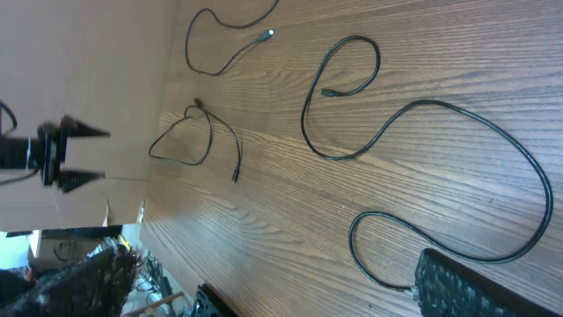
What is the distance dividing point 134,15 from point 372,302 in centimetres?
91.1

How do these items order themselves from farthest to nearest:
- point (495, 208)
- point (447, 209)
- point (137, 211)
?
point (137, 211), point (447, 209), point (495, 208)

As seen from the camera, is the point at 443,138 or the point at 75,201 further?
the point at 75,201

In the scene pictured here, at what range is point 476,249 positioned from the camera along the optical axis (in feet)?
1.014

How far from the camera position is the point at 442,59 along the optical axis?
35.0 centimetres

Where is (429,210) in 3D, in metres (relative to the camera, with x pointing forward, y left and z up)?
(0.345, -0.183, -0.064)

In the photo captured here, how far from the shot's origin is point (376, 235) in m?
0.387

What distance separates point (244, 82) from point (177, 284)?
22.18 inches

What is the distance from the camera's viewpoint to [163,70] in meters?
0.895

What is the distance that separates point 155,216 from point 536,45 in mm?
910

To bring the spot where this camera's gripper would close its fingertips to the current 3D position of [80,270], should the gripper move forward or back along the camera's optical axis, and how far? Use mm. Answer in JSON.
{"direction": "back", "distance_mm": 20}

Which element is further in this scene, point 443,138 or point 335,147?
point 335,147

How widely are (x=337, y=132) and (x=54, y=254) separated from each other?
4067mm

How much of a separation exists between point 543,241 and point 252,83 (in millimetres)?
508

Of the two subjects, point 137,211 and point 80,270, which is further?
point 137,211

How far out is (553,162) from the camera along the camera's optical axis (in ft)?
0.897

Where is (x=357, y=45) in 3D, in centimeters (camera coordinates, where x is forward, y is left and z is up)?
(43.4, -12.0, 17.1)

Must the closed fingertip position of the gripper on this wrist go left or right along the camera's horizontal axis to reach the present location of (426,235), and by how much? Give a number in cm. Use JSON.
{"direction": "right", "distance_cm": 17.9}

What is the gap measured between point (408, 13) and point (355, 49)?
8.4 cm

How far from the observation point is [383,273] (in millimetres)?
376

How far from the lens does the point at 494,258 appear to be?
29.8 cm

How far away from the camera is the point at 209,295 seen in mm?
614

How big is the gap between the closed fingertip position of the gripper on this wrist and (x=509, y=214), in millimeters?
311

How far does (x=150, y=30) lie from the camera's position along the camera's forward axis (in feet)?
2.777

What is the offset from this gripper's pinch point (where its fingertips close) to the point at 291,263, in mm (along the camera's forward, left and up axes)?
(389, -22, -146)

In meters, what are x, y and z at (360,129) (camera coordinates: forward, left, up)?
(0.419, -0.119, 0.041)

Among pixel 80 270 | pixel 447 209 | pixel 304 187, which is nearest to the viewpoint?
pixel 80 270
